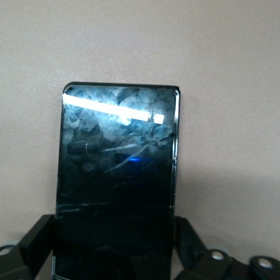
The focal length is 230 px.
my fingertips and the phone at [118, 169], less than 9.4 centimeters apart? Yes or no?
Yes.

